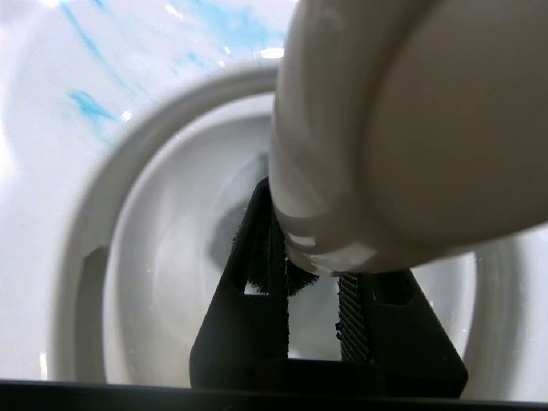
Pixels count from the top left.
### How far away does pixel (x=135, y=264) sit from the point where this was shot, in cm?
I'd estimate 31 cm.

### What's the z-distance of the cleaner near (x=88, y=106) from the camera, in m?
0.21 m from the camera.

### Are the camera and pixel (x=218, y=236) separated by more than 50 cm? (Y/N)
N.

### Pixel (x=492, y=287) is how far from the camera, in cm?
Roughly 25 cm from the viewpoint.

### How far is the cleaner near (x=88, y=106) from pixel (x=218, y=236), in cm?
Straight line: 19 cm.

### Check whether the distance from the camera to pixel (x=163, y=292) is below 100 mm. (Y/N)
N.

